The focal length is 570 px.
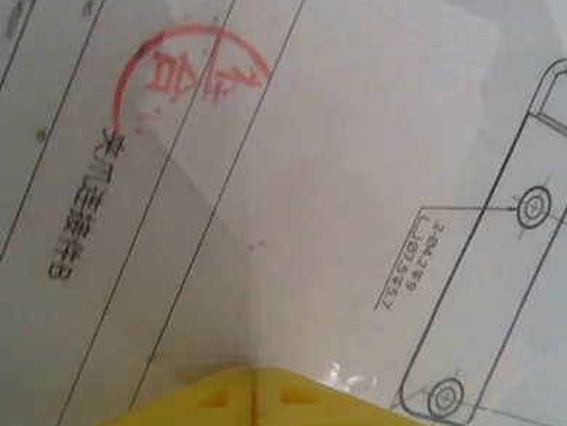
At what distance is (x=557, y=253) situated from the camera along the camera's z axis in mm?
119

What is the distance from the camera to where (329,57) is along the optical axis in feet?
0.29

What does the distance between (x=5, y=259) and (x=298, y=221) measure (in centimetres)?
4.5

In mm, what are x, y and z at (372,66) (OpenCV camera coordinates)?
(14, -24, 93)

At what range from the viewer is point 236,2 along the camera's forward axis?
0.268 ft

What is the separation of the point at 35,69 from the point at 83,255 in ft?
0.09

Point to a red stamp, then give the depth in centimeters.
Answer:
(186,76), 8.2 centimeters

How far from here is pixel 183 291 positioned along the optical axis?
90mm

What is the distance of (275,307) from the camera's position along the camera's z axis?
0.10 metres

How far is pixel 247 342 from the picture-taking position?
0.10 metres

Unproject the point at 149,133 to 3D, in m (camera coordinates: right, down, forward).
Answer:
(-0.020, -0.012, 0.081)

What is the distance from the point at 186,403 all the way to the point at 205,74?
46mm

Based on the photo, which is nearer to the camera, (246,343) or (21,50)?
(21,50)

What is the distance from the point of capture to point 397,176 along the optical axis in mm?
100

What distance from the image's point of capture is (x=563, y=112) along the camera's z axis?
0.11 meters

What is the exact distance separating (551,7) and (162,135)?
74mm

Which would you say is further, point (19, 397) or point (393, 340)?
point (393, 340)
